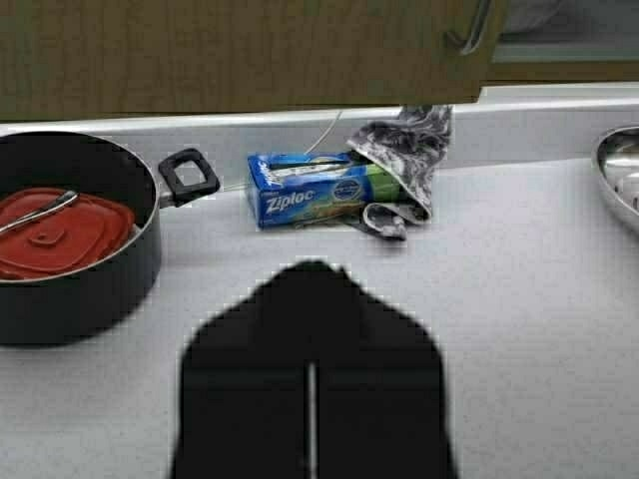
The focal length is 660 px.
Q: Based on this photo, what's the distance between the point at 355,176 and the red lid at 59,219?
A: 336 mm
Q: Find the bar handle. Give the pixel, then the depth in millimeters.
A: 477,29, 405 mm
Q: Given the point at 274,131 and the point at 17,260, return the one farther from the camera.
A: the point at 274,131
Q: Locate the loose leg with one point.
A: not in the image
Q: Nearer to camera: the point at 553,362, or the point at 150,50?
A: the point at 150,50
